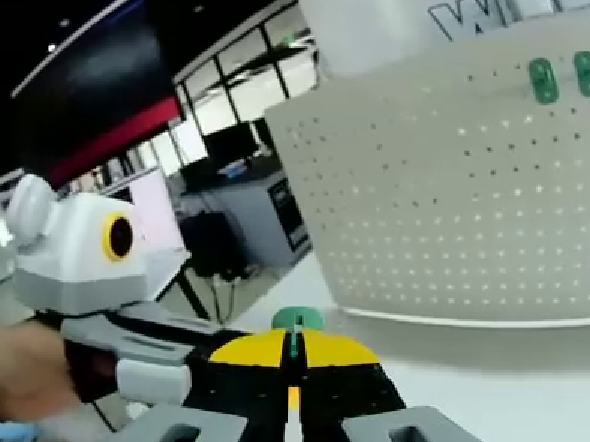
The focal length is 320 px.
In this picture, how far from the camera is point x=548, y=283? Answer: Approx. 29.6 centimeters
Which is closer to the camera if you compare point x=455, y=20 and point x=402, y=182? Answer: Point x=402, y=182
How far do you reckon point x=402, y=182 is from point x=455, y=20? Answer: Approx. 252.7 centimeters
